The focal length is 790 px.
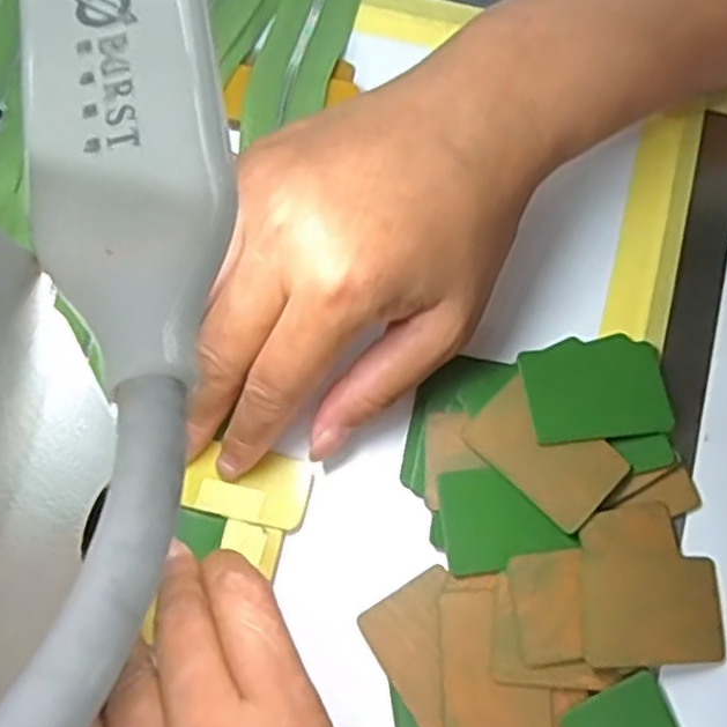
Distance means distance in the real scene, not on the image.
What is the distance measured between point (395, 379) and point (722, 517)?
128 millimetres

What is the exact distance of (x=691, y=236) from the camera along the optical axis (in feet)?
1.02

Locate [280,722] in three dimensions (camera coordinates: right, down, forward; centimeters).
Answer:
(-2.1, 8.9, 19.3)

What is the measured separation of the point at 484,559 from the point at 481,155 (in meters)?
0.13

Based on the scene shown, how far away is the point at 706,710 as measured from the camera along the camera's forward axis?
0.840ft

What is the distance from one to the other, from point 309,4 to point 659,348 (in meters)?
0.20

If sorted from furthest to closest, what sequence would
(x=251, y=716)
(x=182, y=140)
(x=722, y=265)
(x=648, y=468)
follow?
1. (x=722, y=265)
2. (x=648, y=468)
3. (x=251, y=716)
4. (x=182, y=140)

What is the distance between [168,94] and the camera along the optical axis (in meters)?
0.12

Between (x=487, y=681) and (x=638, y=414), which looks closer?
(x=487, y=681)

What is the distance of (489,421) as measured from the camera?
0.903ft

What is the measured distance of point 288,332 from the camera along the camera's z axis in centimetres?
23.3

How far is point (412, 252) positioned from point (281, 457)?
0.09 m

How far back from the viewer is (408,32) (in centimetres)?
34.1

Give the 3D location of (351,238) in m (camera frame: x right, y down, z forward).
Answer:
(-0.003, -0.035, 0.224)

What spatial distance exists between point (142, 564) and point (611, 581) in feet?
0.69

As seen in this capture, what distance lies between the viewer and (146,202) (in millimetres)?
106

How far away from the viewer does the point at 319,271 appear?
22.3cm

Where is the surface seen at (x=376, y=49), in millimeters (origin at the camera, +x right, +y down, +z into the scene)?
(6, -132, 339)

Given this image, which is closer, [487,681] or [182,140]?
[182,140]

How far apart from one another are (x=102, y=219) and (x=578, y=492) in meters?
0.20

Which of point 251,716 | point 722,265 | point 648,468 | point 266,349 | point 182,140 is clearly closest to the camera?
point 182,140

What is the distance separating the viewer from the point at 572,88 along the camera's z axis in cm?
24.8

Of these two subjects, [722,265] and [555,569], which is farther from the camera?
[722,265]
